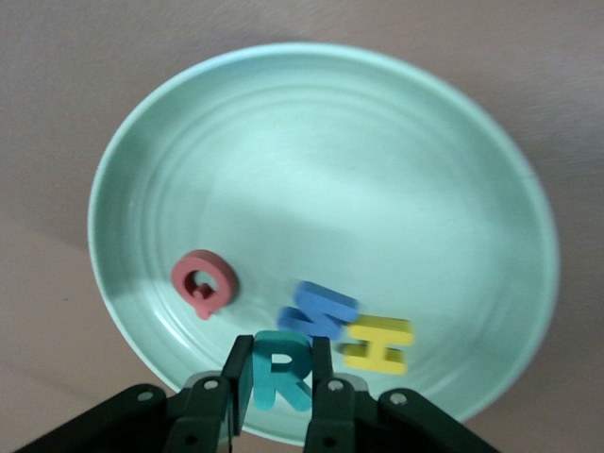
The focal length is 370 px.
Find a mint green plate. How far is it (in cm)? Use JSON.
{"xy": [327, 165], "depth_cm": 15.6}
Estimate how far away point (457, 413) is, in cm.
17.2
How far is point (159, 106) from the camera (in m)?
0.137
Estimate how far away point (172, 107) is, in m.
0.141
